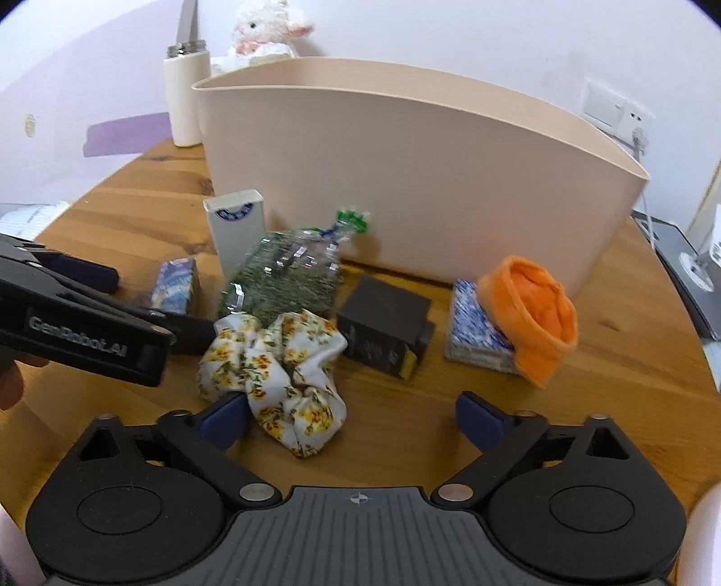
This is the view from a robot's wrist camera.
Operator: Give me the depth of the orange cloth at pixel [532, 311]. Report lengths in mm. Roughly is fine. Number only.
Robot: 155
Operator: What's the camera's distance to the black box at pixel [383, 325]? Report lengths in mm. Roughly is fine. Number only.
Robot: 156
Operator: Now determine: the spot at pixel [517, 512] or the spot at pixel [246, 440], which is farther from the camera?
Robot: spot at pixel [246, 440]
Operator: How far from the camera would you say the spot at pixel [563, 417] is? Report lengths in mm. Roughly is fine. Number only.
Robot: 162
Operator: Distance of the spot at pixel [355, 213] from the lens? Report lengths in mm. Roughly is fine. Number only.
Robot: 180
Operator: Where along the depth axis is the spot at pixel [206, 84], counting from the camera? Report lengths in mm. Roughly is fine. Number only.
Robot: 172
